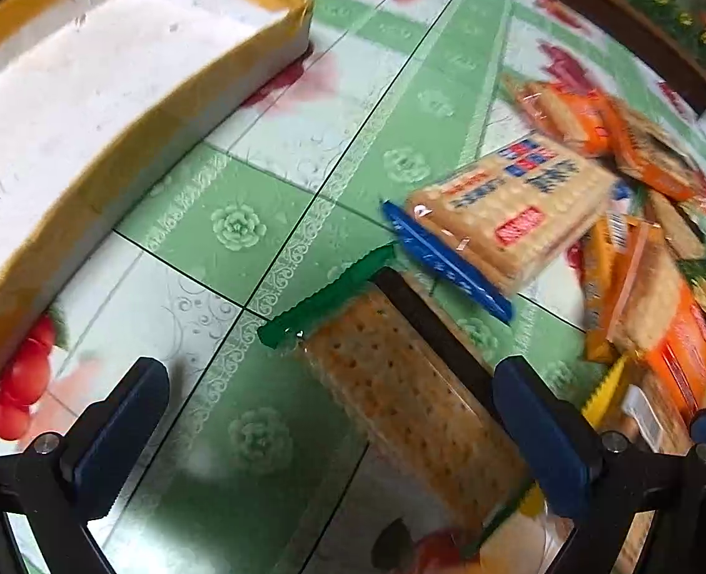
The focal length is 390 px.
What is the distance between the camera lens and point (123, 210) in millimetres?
128

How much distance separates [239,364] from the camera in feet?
0.401

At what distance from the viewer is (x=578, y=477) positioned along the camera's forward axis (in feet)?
0.205

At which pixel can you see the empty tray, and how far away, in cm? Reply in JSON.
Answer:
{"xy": [37, 100], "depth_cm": 14.1}

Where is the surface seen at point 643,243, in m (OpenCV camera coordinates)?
(0.146, -0.017, 0.152)

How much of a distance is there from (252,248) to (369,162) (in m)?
0.067

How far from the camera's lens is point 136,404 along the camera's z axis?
0.271ft

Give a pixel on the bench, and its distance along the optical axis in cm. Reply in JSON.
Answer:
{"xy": [287, 188], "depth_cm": 15.3}

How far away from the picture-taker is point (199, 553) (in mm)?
94

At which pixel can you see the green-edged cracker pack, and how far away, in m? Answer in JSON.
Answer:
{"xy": [412, 400], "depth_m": 0.123}

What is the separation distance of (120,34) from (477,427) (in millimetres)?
281

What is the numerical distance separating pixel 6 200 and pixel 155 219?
8.2cm

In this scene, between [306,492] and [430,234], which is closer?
[306,492]

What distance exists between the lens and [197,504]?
10.1cm

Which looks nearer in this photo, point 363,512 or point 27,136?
point 363,512

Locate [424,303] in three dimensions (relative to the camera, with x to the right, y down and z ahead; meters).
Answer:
(0.026, 0.006, 0.139)

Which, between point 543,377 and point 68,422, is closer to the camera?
point 68,422

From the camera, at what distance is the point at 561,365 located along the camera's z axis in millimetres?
148

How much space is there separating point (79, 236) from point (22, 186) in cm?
6.2

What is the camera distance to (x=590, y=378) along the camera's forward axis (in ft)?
0.486
